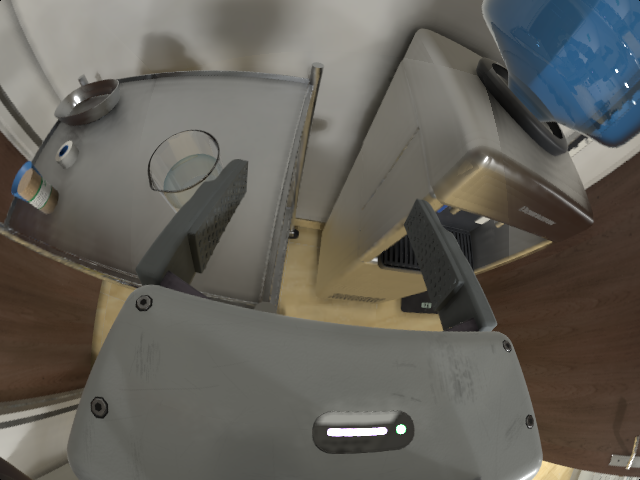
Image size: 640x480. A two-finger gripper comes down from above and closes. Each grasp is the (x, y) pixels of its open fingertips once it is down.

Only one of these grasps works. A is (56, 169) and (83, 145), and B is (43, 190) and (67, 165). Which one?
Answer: A

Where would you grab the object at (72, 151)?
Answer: [[58, 170], [80, 143]]

